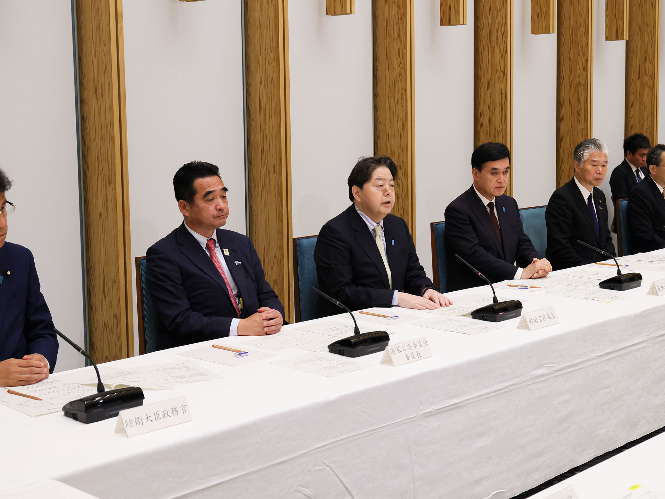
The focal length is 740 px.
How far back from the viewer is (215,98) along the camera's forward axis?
409 cm

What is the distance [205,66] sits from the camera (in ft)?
13.2

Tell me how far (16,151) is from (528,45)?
13.1 ft

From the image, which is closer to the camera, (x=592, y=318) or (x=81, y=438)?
(x=81, y=438)

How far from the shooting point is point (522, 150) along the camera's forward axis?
5.89 m

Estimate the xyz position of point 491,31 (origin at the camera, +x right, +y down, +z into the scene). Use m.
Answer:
(1.16, -1.58, 5.36)

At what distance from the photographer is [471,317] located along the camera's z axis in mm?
2638

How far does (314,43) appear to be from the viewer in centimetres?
447

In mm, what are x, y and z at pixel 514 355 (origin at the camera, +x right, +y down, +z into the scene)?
(541, 316, 2207)

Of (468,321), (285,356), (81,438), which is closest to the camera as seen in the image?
(81,438)

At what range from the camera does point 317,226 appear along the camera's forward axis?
4.61 metres

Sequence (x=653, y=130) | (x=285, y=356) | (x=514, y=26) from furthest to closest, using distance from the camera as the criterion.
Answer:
(x=653, y=130) → (x=514, y=26) → (x=285, y=356)

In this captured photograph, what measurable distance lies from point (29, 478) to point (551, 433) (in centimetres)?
154

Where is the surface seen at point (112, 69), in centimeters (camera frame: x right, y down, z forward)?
(-100, -82, 341)

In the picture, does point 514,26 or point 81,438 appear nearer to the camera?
point 81,438

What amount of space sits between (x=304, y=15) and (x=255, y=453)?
130 inches

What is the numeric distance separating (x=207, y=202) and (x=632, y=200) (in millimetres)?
3220

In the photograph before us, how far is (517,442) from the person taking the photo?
2.20 metres

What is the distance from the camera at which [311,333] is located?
8.20ft

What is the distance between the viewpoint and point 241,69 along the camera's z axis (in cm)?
421

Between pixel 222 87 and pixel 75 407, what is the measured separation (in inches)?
108

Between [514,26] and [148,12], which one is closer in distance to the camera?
[148,12]

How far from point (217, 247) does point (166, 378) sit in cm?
99
